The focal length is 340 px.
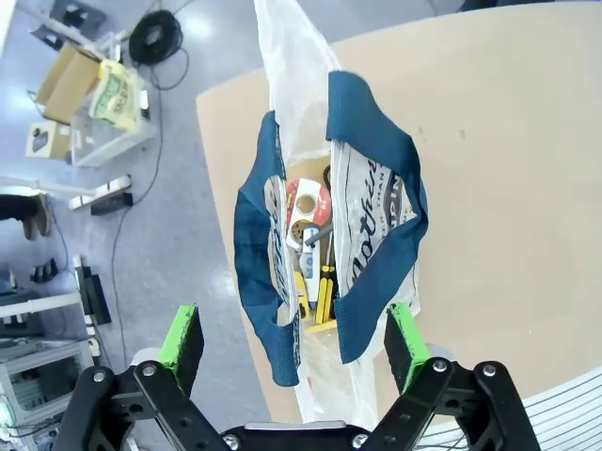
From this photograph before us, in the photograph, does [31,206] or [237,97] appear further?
[31,206]

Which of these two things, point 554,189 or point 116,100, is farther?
point 116,100

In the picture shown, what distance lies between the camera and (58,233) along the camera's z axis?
68.48 inches

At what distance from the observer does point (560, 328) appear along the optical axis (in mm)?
378

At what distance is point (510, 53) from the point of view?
0.388 m

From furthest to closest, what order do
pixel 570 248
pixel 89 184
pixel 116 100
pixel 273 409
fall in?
pixel 89 184 > pixel 116 100 > pixel 273 409 > pixel 570 248

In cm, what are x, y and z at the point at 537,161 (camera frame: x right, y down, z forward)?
(32.7, -9.5, 38.5)

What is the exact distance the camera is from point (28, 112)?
1.761 meters

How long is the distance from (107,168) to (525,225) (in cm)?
182.5

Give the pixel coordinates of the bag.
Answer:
(324, 244)

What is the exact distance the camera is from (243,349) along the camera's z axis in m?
1.406

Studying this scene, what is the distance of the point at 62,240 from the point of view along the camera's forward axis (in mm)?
1729

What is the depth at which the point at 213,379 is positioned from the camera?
4.782ft

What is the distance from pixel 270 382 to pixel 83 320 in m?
1.762

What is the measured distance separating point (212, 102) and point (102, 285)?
1.570 meters

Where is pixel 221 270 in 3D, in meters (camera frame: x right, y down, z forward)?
(-0.337, 0.170, 1.417)

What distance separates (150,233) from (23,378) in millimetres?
1104

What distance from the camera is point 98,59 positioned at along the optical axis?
141.0cm
